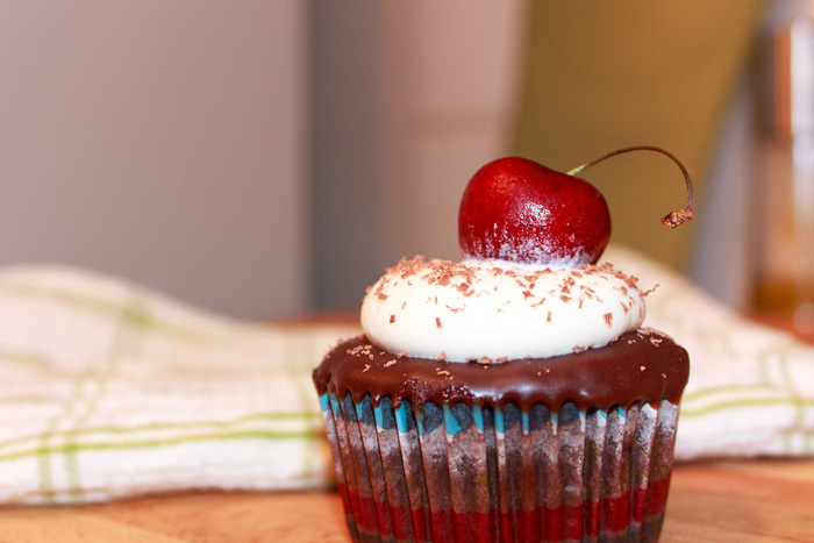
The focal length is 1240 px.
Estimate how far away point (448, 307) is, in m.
0.222
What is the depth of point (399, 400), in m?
0.221
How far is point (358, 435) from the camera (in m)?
0.235
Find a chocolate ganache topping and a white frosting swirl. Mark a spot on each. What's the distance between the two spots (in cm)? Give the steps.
Chocolate ganache topping: at (516, 377), depth ~ 21.6 cm
White frosting swirl: at (499, 311), depth ~ 21.9 cm
Gap across the image ~ 1.2 cm
Depth gap = 21.9 - 21.6 = 0.3 cm
Straight-line distance = sqrt(gap across the image**2 + depth gap**2) = sqrt(1.2**2 + 0.3**2) = 1.2 cm
